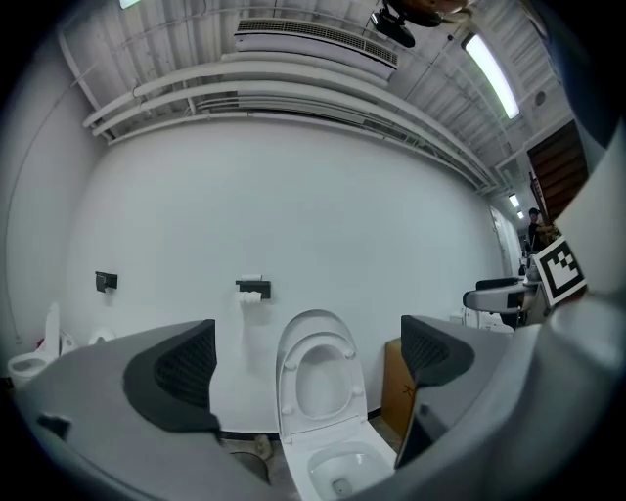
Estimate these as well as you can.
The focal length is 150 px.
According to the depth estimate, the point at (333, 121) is 1.11 metres from the camera.
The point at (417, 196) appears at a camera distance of 1.27 metres.
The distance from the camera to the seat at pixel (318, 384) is 0.51 metres.
